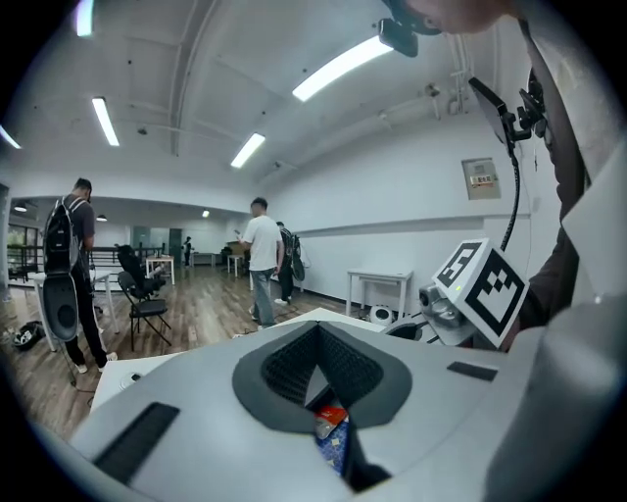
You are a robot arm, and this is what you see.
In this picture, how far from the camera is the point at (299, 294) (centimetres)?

326.2 centimetres

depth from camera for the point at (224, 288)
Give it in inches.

130.8 inches

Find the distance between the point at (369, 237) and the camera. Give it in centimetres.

240.0 centimetres

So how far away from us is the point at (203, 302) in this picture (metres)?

2.302 metres

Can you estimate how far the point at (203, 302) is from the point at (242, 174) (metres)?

3.606 metres

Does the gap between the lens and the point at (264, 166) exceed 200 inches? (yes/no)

no

